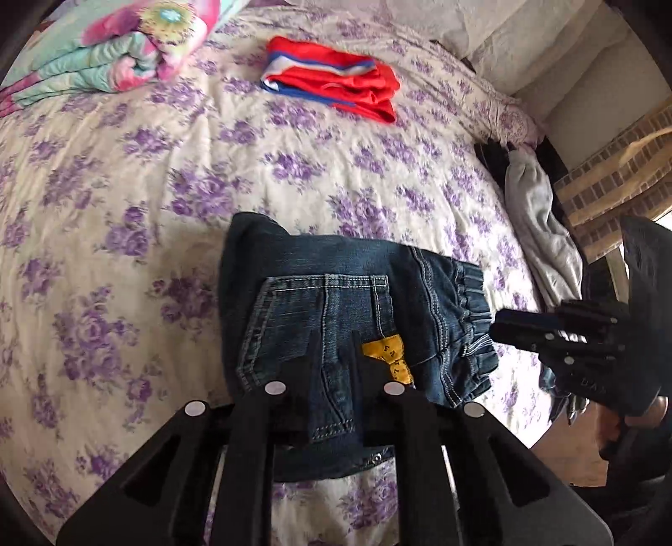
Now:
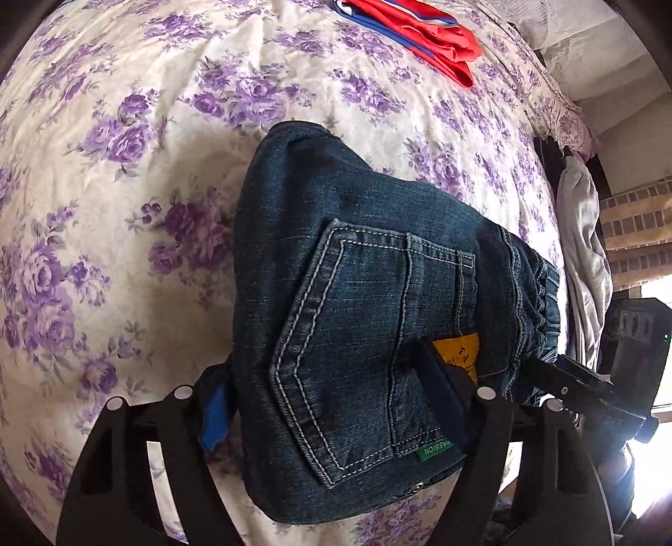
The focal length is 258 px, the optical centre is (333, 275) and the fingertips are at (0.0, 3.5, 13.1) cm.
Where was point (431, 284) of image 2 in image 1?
[346, 306]
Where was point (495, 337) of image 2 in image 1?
[417, 334]
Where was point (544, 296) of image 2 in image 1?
[464, 293]
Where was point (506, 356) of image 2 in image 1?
[431, 347]
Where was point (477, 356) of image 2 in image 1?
[404, 351]
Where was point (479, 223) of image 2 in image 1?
[390, 249]
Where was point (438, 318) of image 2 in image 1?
[359, 328]
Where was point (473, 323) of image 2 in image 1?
[394, 327]
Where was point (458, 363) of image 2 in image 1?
[385, 358]
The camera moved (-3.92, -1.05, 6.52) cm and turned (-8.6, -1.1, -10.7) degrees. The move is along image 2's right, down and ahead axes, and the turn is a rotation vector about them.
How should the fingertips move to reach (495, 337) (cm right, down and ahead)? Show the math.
Same point in image 1: (417, 334)
Lens distortion: too large to triangulate
Depth ≈ 13.0 cm
Right of the camera ≈ 9.7 cm
Down from the camera ≈ 3.7 cm
Offset = (right, down, depth) - fingertips = (9.7, 3.7, 13.0) - (0.0, 3.5, 13.1) = (9.7, 0.2, -0.1) cm
Would closing now pinch that exact spot? no
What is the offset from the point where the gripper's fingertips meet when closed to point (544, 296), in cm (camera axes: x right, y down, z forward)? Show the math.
Same point in image 1: (464, 293)
Lens distortion: too large to triangulate
Depth ≈ 14.7 cm
Right of the camera ≈ 15.9 cm
Down from the camera ≈ 1.6 cm
Offset = (right, down, depth) - fingertips = (15.9, 1.6, 14.7) - (0.0, 3.5, 13.1) = (15.9, -1.9, 1.6) cm
Would closing now pinch that exact spot? no
